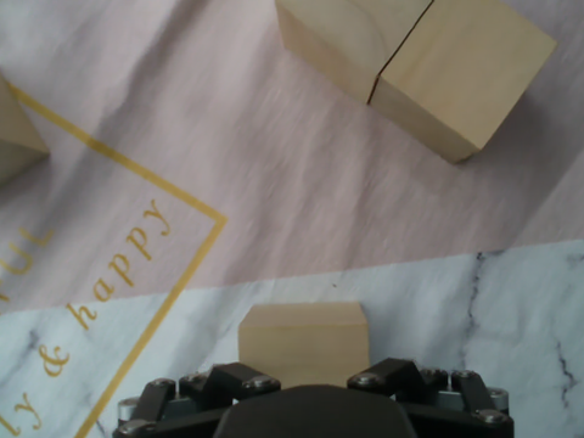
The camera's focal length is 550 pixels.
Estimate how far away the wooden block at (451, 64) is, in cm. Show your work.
True size ≈ 5.8 cm
Edges: (410, 35), (511, 107)
Size in pixels = √((511 − 410)² + (107 − 35)²) = 124 px
Depth = focal length × true size ÷ size in pixels = 550 × 5.8 ÷ 124 = 25.7 cm
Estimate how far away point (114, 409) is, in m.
0.307
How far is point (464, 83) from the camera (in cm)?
25.6
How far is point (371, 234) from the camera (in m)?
0.311
